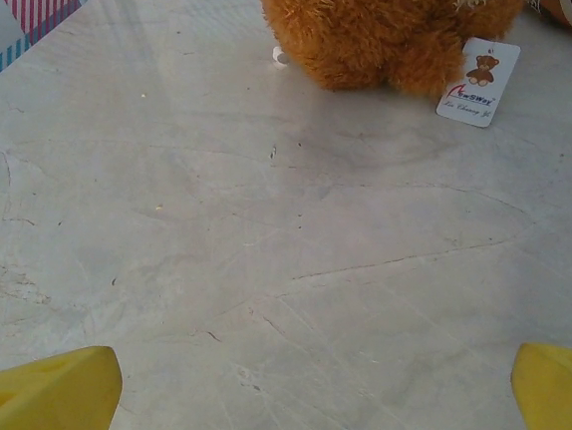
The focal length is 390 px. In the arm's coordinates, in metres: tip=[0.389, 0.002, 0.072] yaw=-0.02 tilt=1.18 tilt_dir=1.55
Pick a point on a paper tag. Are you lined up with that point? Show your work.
Paper tag: at (478, 82)
Where the gripper would land if it went straight down: (314, 427)
Error right in the image ≈ 0.101 m
Error up in the image ≈ 0.181 m
Image right, in the arm's axes = (cos(yaw), sin(yaw)) = (cos(-0.02), sin(-0.02)) = (1.000, -0.020)
Image up, in the arm's axes = (-sin(yaw), cos(yaw)) = (0.020, 1.000)
Move = error right × image right + error up × image up = 0.101 × (1.000, -0.020) + 0.181 × (0.020, 1.000) = (0.105, 0.179) m
Target = tip + move = (0.389, 0.002) + (0.105, 0.179) = (0.494, 0.181) m
Distance to move = √(0.105² + 0.179²) = 0.208 m
Lined up (within 0.02 m)? 0.208 ≥ 0.02, so no
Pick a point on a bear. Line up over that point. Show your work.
Bear: at (387, 24)
Where the gripper would land if it went straight down: (314, 427)
Error right in the image ≈ 0.042 m
Error up in the image ≈ 0.187 m
Image right, in the arm's axes = (cos(yaw), sin(yaw)) = (cos(-0.02), sin(-0.02)) = (1.000, -0.020)
Image up, in the arm's axes = (-sin(yaw), cos(yaw)) = (0.020, 1.000)
Move = error right × image right + error up × image up = 0.042 × (1.000, -0.020) + 0.187 × (0.020, 1.000) = (0.046, 0.186) m
Target = tip + move = (0.389, 0.002) + (0.046, 0.186) = (0.435, 0.188) m
Distance to move = √(0.046² + 0.186²) = 0.192 m
Lined up before moving (within 0.02 m)? 0.192 ≥ 0.02, so no
